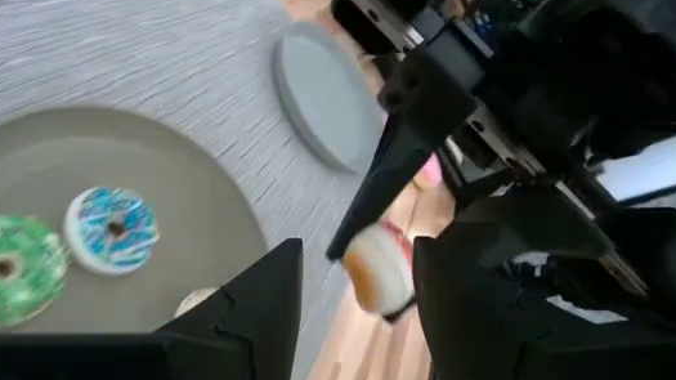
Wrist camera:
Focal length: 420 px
Q1. I want to know how far pixel (x=184, y=290) is from the camera. Report lengths in meters. Leave out the unit.
A1. 0.260

Q2. Need to know the nearer one: pixel (x=344, y=332) or pixel (x=254, y=358).
A2. pixel (x=254, y=358)

Q3. Compute the depth of pixel (x=310, y=155) in camera coordinates. Report lengths in meters. Leave out the unit.
A3. 0.443

Q4. Need depth of pixel (x=395, y=266) from the camera. Report lengths in meters. Leave out the unit.
A4. 0.148

